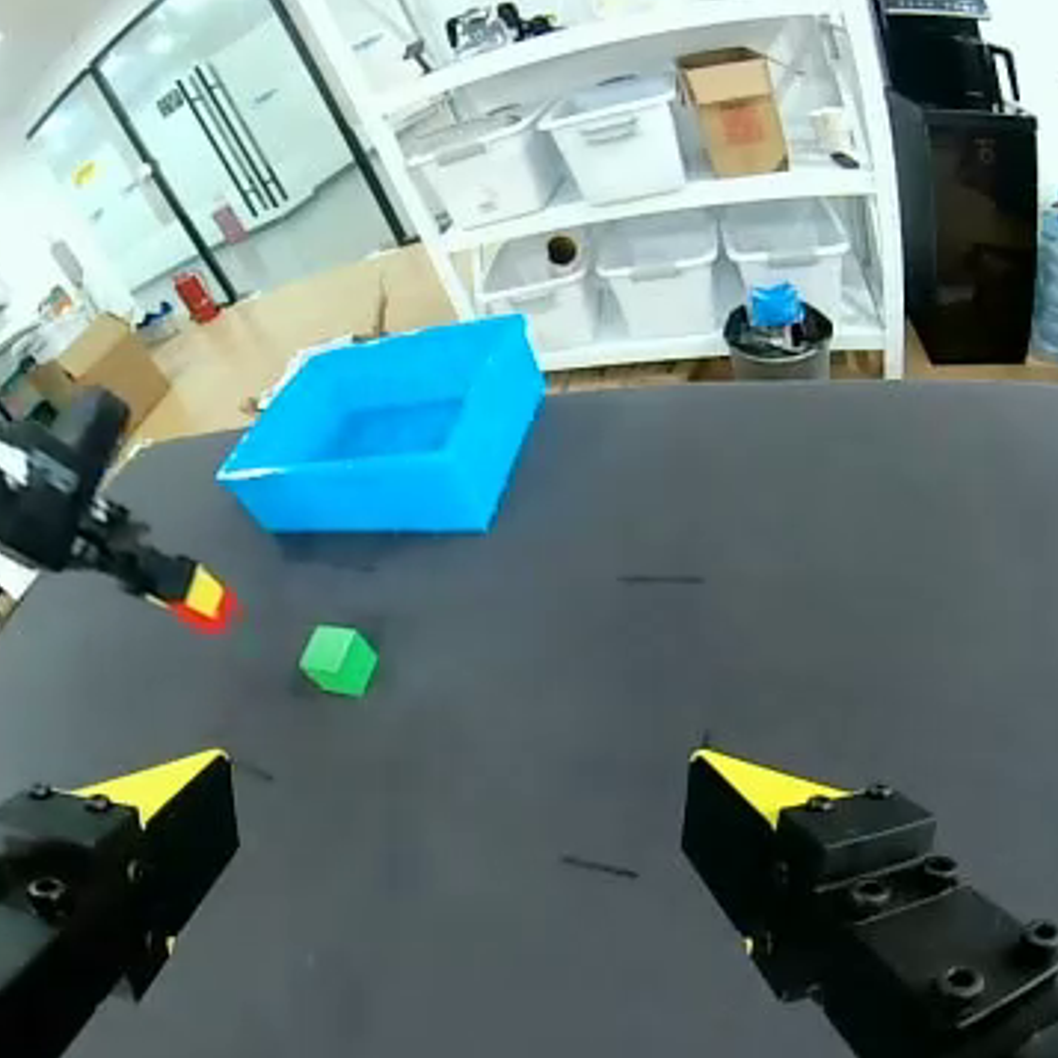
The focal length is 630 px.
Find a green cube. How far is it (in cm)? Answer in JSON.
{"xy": [339, 659], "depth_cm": 35.1}
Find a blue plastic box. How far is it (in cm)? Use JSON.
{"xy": [392, 437], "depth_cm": 54.0}
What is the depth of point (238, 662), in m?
0.421
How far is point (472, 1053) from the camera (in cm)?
20.2
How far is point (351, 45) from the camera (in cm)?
118.7
